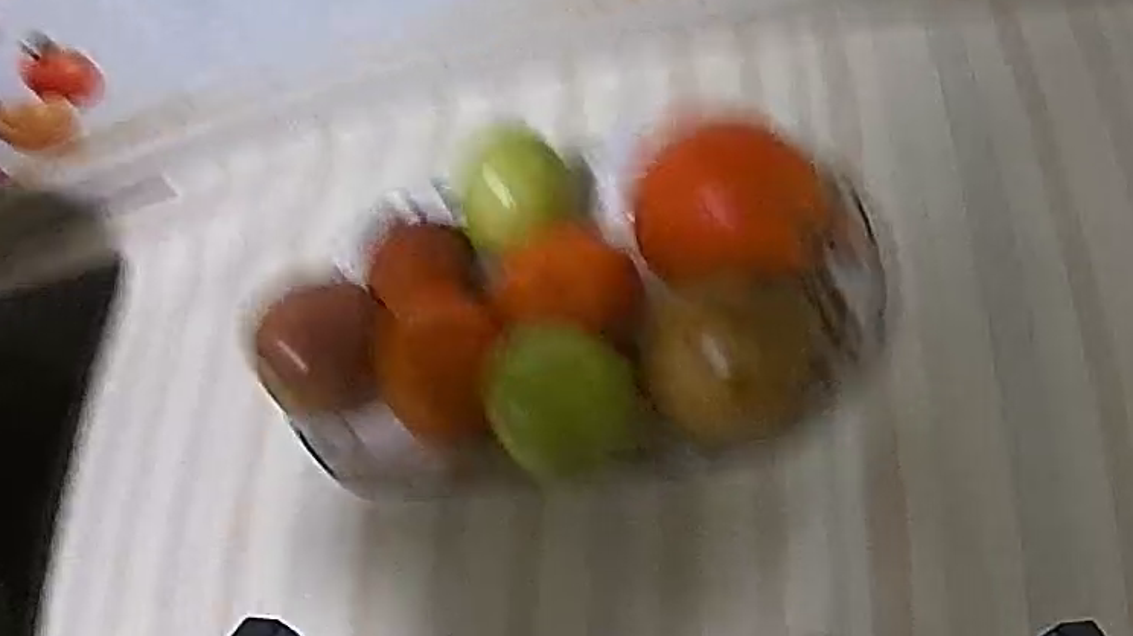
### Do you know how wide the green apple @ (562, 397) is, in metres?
about 0.057 m

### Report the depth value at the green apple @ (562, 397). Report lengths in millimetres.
about 336 mm

